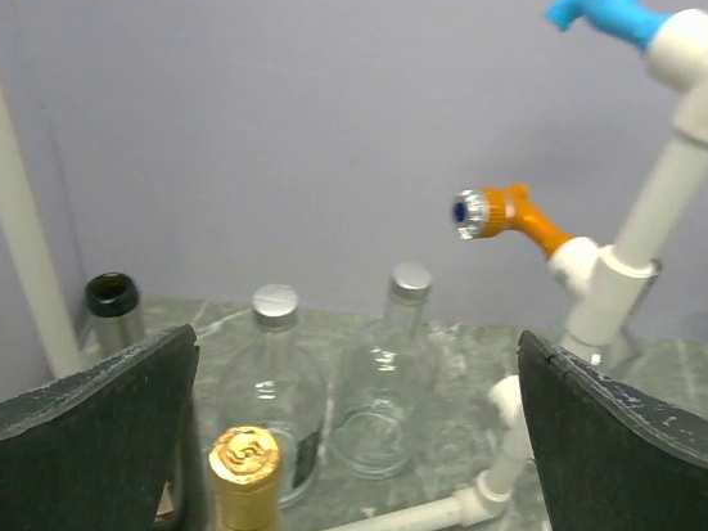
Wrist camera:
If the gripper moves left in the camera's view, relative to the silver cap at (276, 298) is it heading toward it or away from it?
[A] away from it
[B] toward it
B
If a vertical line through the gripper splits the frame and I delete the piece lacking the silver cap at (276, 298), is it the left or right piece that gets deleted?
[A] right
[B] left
A
